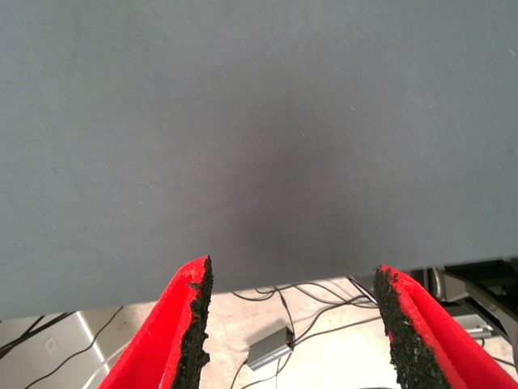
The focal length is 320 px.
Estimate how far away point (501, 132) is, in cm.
17.1
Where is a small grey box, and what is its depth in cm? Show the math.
Location: (269, 349)
Edge pixels: (245, 362), (294, 335)
Apparent size = sqrt((294 - 245)^2 + (362 - 335)^2) = 56 px
Physical size: about 25.1 cm
Depth = focal length * physical size / apparent size = 320 * 25.1 / 56 = 143.4 cm
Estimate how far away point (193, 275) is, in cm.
8.6
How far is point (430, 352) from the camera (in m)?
0.067
